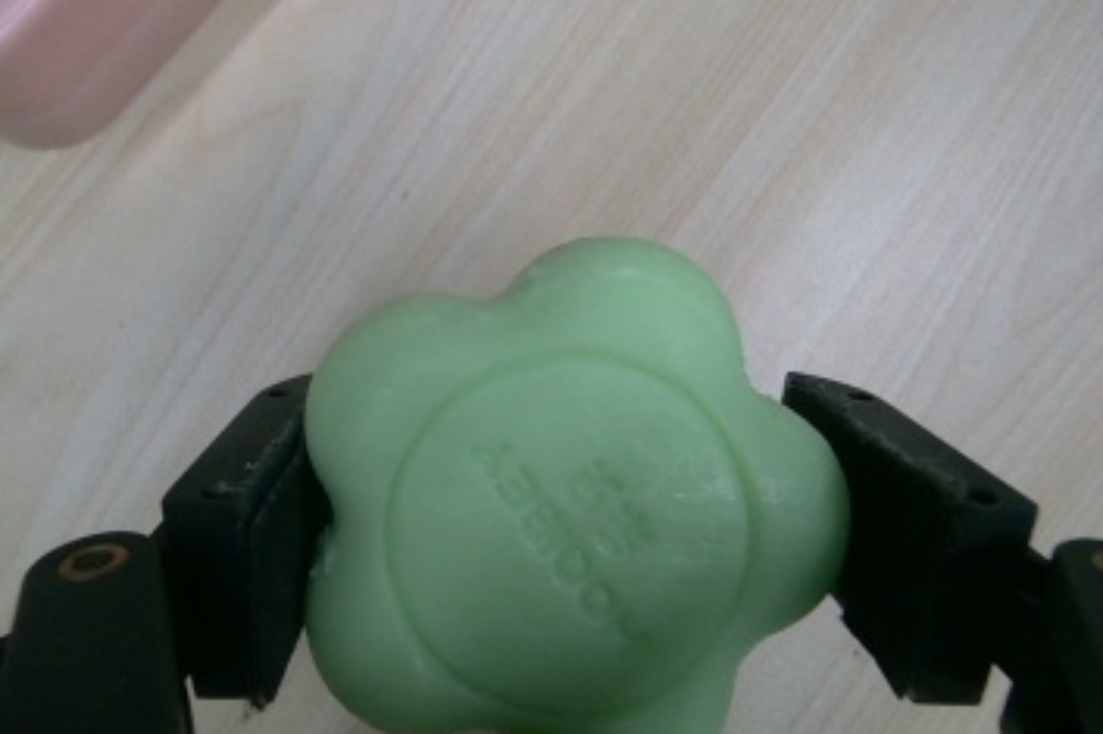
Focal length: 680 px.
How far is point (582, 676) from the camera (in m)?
0.071
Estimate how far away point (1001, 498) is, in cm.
6.8
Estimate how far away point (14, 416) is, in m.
0.152
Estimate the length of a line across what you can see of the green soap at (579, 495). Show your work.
True span ~ 5.9 cm
Edges: (332, 495), (845, 495)
Span in the image = 845 - 332 = 513 px
